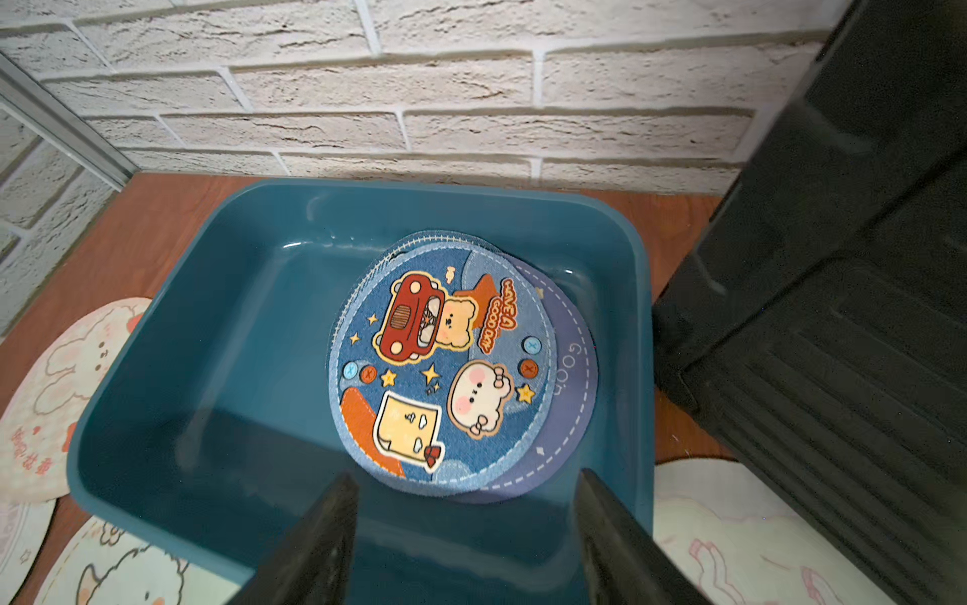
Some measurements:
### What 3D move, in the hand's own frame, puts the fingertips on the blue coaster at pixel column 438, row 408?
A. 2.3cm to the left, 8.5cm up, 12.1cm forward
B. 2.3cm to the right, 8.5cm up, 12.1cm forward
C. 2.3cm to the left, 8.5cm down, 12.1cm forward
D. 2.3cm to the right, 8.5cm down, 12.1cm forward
C.

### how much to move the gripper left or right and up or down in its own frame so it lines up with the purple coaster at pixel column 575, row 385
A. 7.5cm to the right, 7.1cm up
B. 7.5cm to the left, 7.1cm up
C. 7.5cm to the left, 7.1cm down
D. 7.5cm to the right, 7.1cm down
D.

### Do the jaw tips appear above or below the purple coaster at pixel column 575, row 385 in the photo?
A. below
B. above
A.

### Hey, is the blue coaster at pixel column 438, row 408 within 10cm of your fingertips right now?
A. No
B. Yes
A.

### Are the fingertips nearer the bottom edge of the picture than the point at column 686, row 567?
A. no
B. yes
A.

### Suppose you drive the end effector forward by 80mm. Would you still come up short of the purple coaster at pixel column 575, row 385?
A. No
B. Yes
B.

